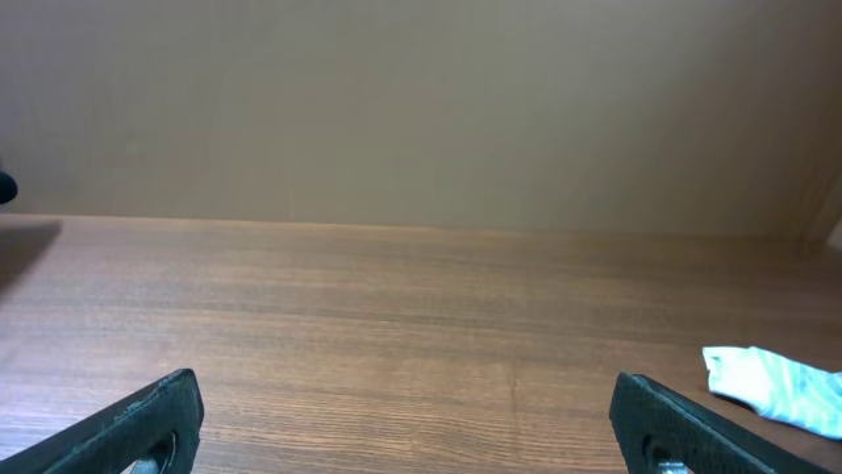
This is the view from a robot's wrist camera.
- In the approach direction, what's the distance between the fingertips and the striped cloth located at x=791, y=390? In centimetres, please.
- About 17.9 centimetres.
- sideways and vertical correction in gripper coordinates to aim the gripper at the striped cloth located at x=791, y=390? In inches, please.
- You'd move 11.4 inches to the right and 6.8 inches down.
